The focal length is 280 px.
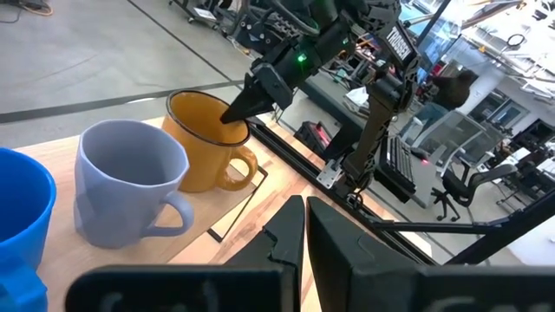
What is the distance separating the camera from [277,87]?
35.8 centimetres

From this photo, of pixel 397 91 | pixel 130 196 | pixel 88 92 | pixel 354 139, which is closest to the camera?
pixel 130 196

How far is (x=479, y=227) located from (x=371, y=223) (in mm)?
288

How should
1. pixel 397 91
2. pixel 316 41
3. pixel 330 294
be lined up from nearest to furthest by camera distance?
pixel 330 294 < pixel 316 41 < pixel 397 91

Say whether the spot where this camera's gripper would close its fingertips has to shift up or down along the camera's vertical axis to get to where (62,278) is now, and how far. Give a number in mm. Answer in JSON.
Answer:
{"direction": "down", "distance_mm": 79}

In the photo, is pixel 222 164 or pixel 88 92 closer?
pixel 222 164

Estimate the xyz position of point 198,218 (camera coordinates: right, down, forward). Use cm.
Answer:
(-10.7, 7.8, 36.5)

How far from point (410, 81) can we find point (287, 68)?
0.30 meters

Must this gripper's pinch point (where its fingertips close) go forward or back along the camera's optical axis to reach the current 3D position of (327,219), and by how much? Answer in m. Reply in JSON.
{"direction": "back", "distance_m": 0.027}

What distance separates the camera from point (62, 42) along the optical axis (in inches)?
79.13

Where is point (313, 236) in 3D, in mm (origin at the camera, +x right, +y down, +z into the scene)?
(10, 24, 87)

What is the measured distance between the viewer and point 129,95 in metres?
1.96

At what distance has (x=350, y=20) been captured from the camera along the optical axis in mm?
337

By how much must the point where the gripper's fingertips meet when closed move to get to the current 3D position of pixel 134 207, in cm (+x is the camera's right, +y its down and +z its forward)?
(-12.4, 1.9, 11.0)

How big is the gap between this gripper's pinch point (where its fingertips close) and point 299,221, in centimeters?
3.0

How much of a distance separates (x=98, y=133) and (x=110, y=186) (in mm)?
67

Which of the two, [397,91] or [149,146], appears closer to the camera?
[149,146]

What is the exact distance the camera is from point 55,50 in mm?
1900

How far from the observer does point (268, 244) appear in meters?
0.07

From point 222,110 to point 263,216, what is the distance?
377 millimetres

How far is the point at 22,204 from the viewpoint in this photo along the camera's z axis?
21.7 centimetres

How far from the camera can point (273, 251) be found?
0.206ft

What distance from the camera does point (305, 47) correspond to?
1.132ft

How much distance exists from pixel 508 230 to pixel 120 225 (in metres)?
0.82

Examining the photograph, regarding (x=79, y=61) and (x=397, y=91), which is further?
(x=79, y=61)

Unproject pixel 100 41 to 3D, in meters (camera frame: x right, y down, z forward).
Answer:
(-1.471, -0.963, 2.271)

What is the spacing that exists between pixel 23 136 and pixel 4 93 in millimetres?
334
